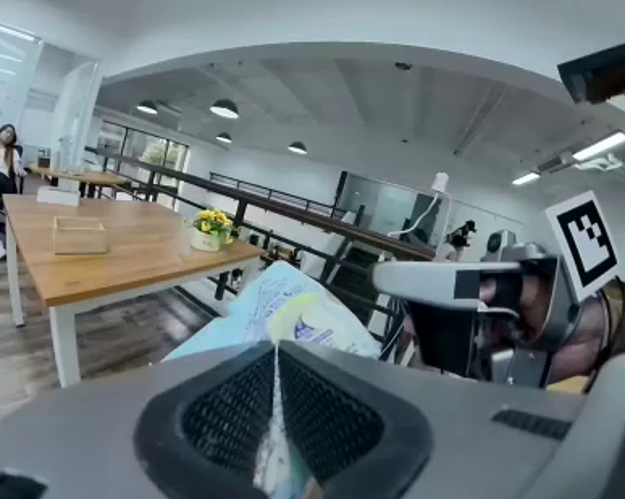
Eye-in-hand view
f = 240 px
Between the surface at <496, 170> and the surface at <151, 10>, the lens is nearest to the surface at <151, 10>.
Between the surface at <83, 297> and the surface at <278, 76>, the nearer to the camera turns out to be the surface at <83, 297>.
The photo places the surface at <110, 333> at a depth of 115 cm.
Comparing how far the surface at <409, 33> and the surface at <412, 175> are from the camera, the farther is the surface at <412, 175>.
